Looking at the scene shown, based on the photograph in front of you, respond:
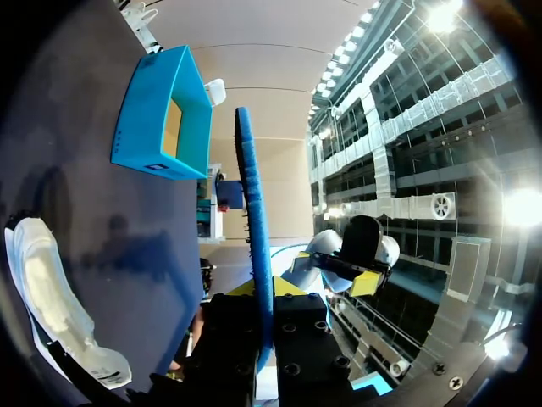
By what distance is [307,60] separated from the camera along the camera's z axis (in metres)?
1.462

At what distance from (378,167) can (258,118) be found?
364.9cm

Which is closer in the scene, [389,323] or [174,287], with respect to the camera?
[174,287]

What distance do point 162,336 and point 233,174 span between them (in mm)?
2276

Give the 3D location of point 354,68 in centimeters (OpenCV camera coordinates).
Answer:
(267.2, -437.2, 387.0)

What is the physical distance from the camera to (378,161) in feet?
13.722

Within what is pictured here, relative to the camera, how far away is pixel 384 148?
386.6 cm

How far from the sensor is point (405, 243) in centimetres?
389.7

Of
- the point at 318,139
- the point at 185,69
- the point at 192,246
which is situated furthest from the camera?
the point at 318,139

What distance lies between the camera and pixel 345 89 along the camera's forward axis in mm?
4800

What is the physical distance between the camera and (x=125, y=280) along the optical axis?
0.971ft

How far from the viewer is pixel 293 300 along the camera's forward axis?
0.238 feet

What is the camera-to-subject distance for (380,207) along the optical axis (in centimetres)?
427.9

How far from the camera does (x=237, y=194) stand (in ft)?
5.698

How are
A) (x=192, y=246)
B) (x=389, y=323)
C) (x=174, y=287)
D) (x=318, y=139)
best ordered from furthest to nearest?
(x=318, y=139), (x=389, y=323), (x=192, y=246), (x=174, y=287)

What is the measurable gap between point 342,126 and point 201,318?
6.808 m

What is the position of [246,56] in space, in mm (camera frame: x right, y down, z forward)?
(-254, -1648, 1426)

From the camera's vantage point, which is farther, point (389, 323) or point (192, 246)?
point (389, 323)

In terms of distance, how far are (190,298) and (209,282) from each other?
2.643ft

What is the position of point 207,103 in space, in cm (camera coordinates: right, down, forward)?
(-24.0, -40.1, 57.9)

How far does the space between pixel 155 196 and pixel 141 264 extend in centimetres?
21.7

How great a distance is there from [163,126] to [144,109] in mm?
78

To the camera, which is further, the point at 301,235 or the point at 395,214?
the point at 395,214
